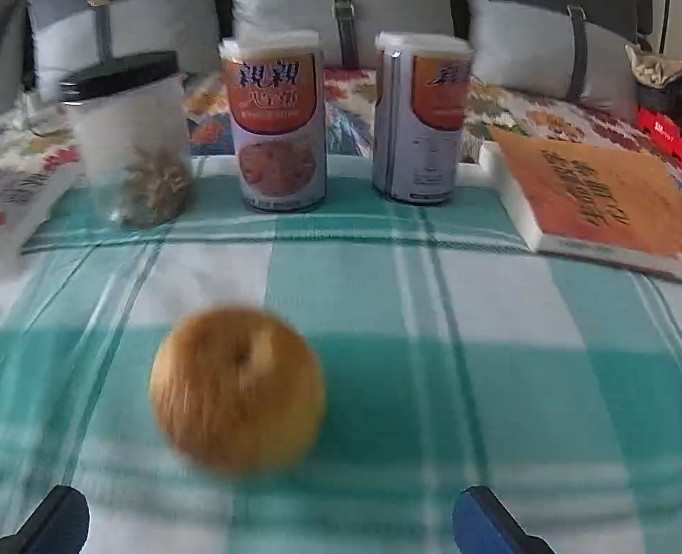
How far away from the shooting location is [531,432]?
0.565 feet

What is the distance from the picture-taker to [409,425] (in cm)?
17.3

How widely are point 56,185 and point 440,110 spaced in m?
0.32

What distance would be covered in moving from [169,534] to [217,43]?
1102mm

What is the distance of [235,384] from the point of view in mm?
130

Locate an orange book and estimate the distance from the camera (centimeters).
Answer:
(607,202), 29.8 centimeters

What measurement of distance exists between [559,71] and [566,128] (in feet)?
0.88

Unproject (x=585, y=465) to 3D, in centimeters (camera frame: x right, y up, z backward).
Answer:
(11.4, -7.6, -15.9)

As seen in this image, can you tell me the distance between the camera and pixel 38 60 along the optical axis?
35.14 inches

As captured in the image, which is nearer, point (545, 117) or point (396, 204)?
point (396, 204)

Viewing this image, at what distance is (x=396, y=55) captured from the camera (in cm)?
25.1

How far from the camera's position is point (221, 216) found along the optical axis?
0.29 m

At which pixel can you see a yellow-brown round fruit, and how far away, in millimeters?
[237, 389], 129 millimeters

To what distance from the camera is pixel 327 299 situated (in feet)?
0.76

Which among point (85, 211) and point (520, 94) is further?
point (520, 94)

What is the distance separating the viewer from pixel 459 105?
0.891 ft

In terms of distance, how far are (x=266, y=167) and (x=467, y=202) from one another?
15.2 cm

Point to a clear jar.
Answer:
(132, 142)

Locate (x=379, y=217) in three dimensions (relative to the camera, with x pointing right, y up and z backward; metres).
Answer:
(0.027, 0.041, -0.295)

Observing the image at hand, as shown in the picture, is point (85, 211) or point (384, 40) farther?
point (85, 211)
